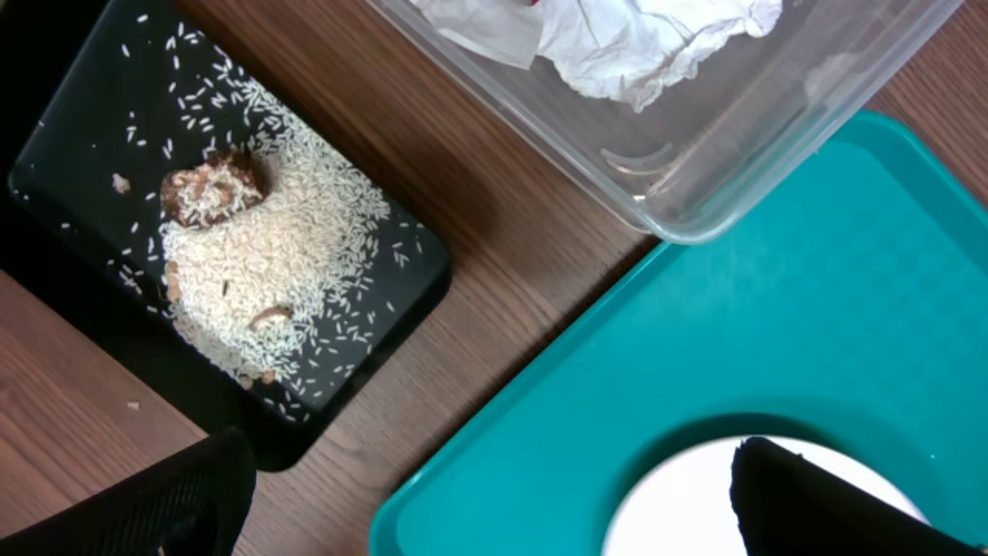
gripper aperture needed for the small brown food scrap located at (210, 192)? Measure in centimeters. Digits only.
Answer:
3.1
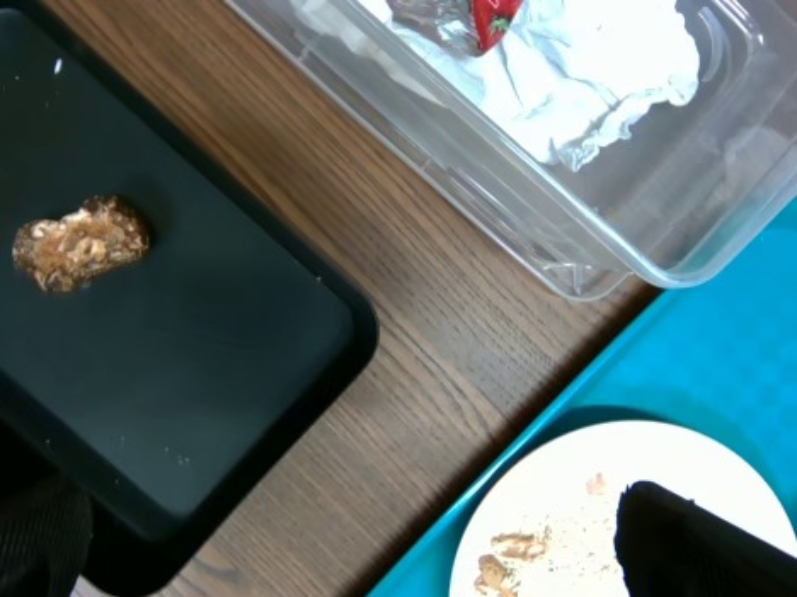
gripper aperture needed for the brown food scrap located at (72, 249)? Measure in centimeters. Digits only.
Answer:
3.3
